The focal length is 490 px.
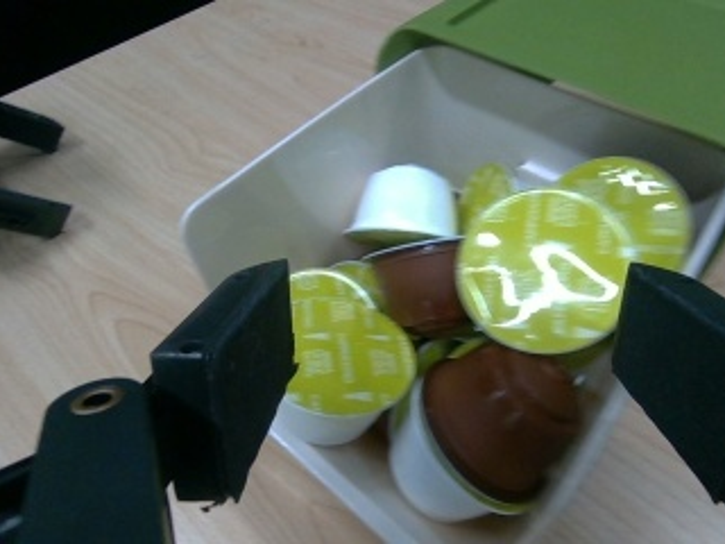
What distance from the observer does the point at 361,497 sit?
0.154 metres

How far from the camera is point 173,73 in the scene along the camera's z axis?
1.435 feet

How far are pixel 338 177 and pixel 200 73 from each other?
0.293 m

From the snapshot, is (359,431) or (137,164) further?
(137,164)

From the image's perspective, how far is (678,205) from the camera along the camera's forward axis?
150 mm

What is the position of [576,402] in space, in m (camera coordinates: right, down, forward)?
(0.061, 0.037, 0.136)

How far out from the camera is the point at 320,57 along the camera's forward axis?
435mm

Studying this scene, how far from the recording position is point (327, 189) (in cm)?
20.5

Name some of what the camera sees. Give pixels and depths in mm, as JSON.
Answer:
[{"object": "brown capsule", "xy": [497, 413], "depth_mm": 137}]

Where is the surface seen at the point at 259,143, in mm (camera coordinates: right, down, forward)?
(-74, -93, 366)

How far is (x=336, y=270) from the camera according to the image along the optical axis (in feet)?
0.688

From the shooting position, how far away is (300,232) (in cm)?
20.6

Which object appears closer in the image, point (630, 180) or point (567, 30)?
point (630, 180)

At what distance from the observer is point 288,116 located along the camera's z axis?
1.258ft

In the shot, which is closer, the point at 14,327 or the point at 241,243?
the point at 241,243

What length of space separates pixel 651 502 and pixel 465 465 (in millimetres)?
113

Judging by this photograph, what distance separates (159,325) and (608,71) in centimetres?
24.4
